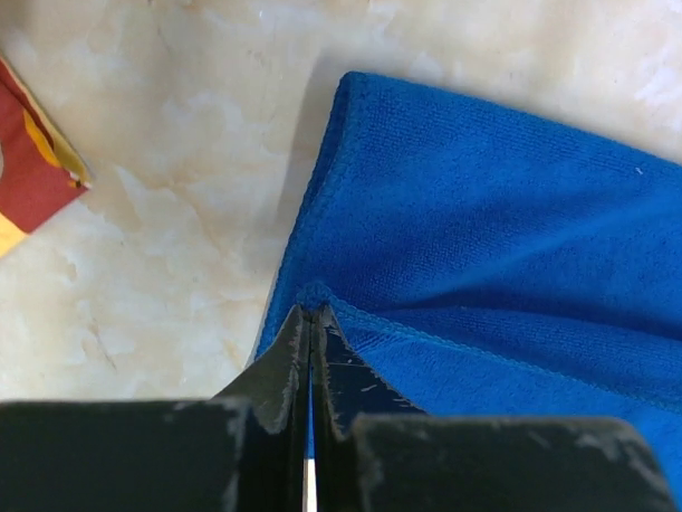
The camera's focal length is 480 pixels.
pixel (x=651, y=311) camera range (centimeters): 21.2
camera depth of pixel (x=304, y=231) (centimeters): 16.9
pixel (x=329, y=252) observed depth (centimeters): 17.4
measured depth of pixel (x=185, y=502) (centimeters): 2.9
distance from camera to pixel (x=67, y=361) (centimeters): 17.6
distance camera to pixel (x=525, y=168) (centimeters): 17.6
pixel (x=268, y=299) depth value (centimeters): 18.1
